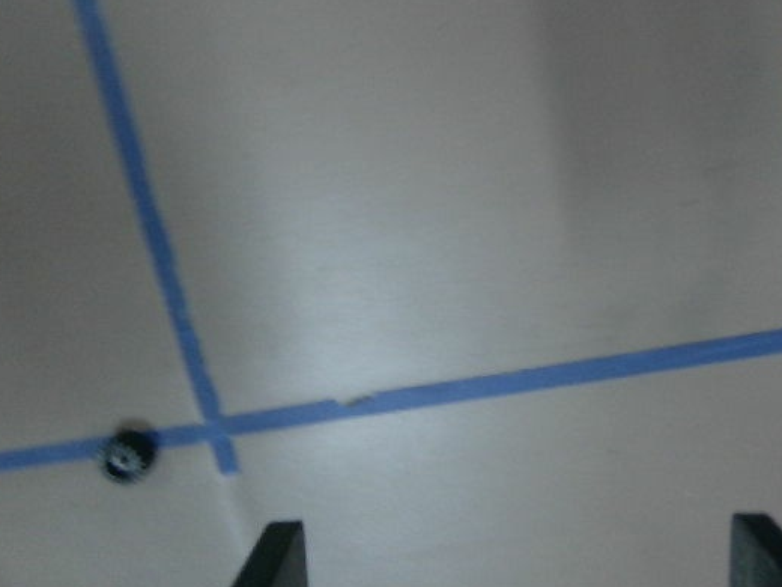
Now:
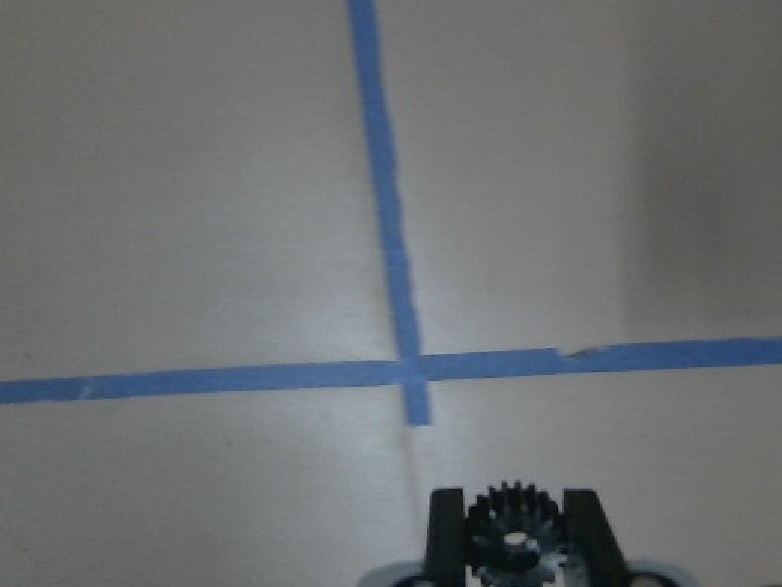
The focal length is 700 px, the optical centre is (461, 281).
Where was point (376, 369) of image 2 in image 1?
[185, 432]
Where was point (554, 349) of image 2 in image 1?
[334, 401]
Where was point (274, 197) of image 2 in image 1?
[68, 295]
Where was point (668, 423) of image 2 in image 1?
[435, 450]
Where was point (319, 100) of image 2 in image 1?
[91, 208]
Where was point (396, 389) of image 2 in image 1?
[203, 446]
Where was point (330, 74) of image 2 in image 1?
[96, 185]
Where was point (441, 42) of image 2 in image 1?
[188, 151]
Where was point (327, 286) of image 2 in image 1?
[129, 366]
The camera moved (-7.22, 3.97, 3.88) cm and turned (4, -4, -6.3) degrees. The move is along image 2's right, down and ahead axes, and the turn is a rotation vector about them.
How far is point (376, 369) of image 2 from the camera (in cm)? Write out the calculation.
Same point in image 1: (185, 432)
Lens distortion: small
Without the rotation = (185, 432) rotated by (-4, 4, 6.3) degrees = (219, 451)
Parallax in x = 219 − 376 = -157 px
Pixels from centre = 219 − 461 = -242 px
Depth = (focal length × move right − pixels from centre × move ahead) ÷ parallax = (700 × (-7.22) − (-242) × 3.88) ÷ (-157) = (-5054 − (-938.96)) ÷ (-157) = -4115.04 ÷ (-157) = 26.2 cm
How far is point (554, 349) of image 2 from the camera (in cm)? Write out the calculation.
Same point in image 1: (334, 401)
Lens distortion: small
Without the rotation = (334, 401) rotated by (-4, 4, 6.3) degrees = (367, 438)
Parallax in x = 367 − 554 = -187 px
Pixels from centre = 367 − 461 = -94 px
Depth = (focal length × move right − pixels from centre × move ahead) ÷ parallax = (700 × (-7.22) − (-94) × 3.88) ÷ (-187) = (-5054 − (-364.72)) ÷ (-187) = -4689.28 ÷ (-187) = 25.1 cm
